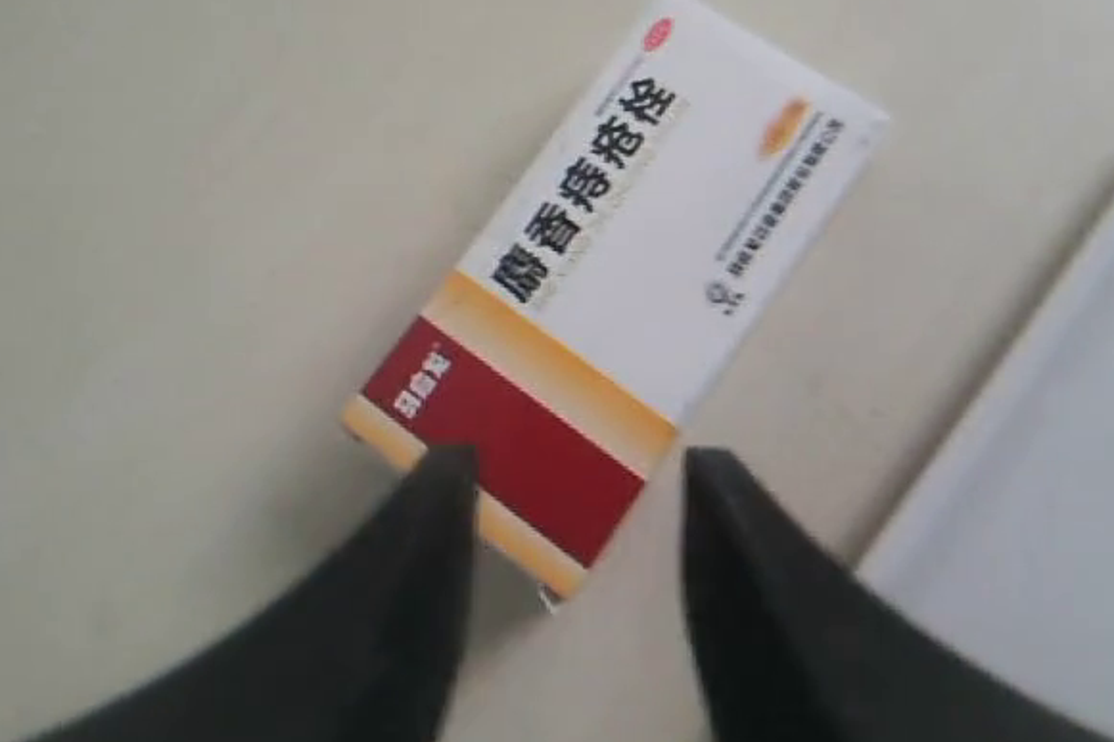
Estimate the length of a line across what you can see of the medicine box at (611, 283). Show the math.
Actual span ≈ 5.3 cm
Opposite edges: (501, 209), (725, 361)
Apparent span = √((725 - 501)² + (361 - 209)²) = 271 px
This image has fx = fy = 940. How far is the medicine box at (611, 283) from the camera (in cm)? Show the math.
Distance from the camera = focal length × actual span / apparent span = 940 × 5.3 / 271 = 18.4 cm
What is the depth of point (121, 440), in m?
0.23
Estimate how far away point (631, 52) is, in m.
0.20
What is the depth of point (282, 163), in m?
0.24
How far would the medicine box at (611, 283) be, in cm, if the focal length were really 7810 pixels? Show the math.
Distance from the camera = focal length × actual span / apparent span = 7810 × 5.3 / 271 = 152.7 cm
